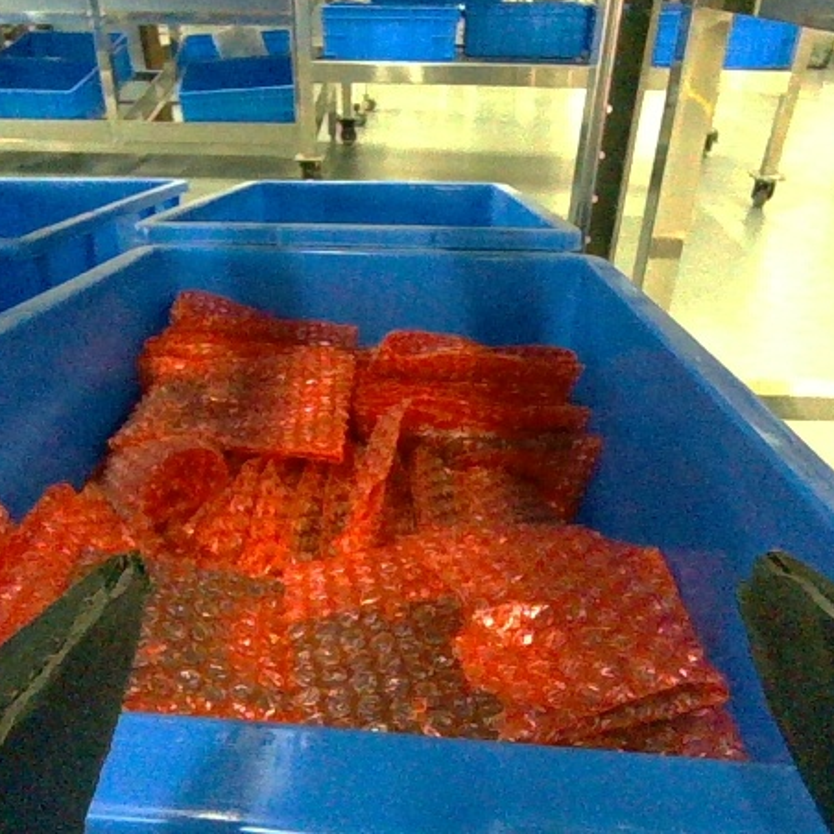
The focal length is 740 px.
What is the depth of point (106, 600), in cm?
8.6
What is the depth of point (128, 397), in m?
0.493
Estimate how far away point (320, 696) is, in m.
0.242
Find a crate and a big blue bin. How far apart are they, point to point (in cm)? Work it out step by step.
Crate: at (462, 202), depth ≈ 98.3 cm
Big blue bin: at (8, 410), depth ≈ 36.3 cm
Offset across the image ≈ 40.8 cm
Depth offset = 98.3 − 36.3 = 62.0 cm
Total distance = √(offset across the image² + depth offset²) = √(40.8² + 62.0²) = 74.2 cm
